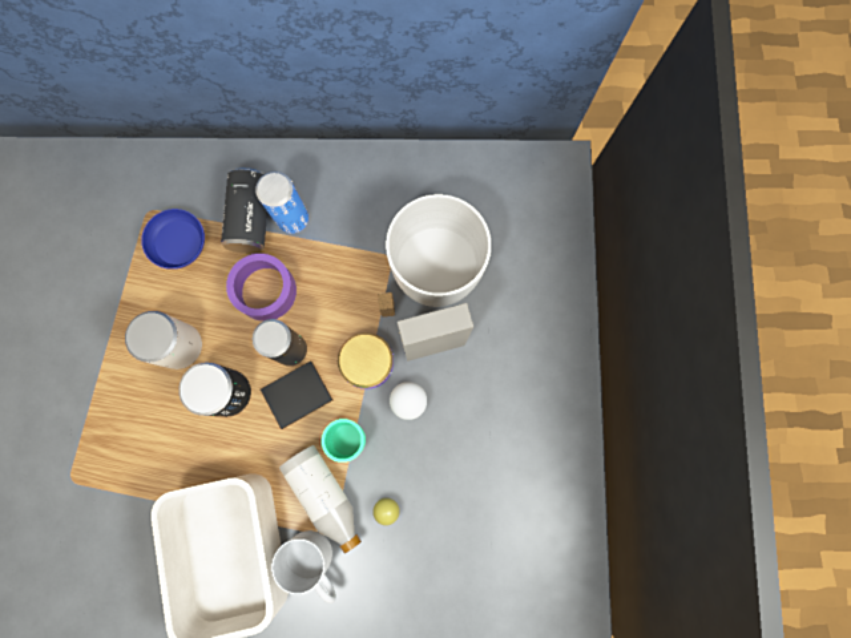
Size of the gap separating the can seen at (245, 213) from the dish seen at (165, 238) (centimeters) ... 3.2 centimeters
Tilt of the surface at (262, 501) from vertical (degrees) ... 0°
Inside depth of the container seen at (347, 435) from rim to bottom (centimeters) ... 6.1 centimeters
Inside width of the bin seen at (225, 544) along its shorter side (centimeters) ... 12.6 centimeters
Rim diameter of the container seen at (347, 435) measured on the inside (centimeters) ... 5.3 centimeters
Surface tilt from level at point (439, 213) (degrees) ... 87°
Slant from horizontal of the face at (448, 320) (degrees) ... 0°
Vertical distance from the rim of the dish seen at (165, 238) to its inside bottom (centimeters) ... 2.1 centimeters
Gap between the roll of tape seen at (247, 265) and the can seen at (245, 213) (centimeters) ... 1.1 centimeters
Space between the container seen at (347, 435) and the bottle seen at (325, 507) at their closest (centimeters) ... 1.5 centimeters
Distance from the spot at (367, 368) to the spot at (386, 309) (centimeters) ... 9.6 centimeters
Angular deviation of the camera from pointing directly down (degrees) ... 10°
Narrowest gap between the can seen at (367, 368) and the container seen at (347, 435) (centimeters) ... 5.2 centimeters
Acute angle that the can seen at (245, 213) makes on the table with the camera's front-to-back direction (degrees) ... 1°
